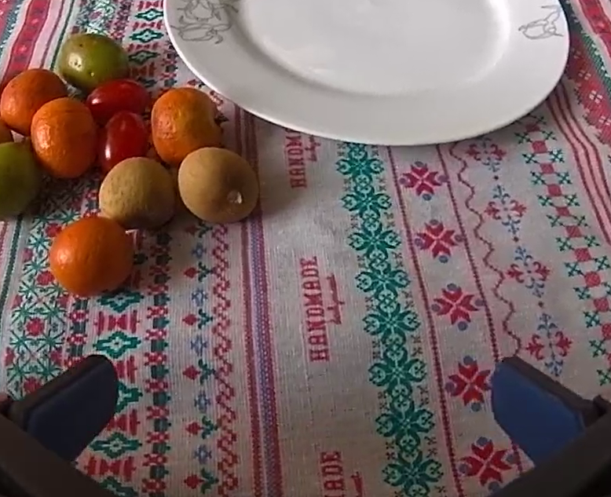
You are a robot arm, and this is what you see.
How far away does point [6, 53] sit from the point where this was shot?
Approximately 26.8cm.
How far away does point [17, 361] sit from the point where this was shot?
Approximately 18.8cm.
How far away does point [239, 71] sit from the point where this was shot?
Approximately 24.4cm.
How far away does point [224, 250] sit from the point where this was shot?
Approximately 21.5cm.
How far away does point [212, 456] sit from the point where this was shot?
Approximately 17.4cm.
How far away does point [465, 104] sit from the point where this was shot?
Approximately 24.0cm.
